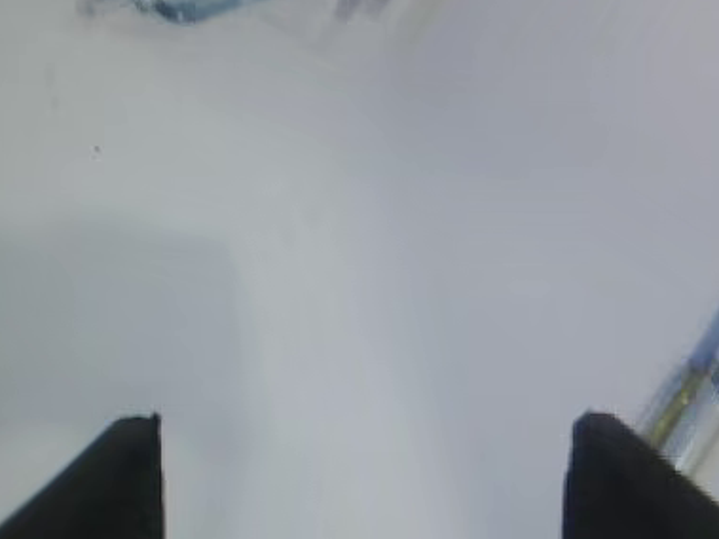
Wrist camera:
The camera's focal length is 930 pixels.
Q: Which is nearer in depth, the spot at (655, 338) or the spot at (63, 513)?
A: spot at (63, 513)
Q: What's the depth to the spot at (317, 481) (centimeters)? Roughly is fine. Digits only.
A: 25
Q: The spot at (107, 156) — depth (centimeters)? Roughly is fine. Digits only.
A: 22
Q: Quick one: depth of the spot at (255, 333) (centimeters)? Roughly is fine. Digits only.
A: 24
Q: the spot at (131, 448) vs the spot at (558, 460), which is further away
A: spot at (558, 460)
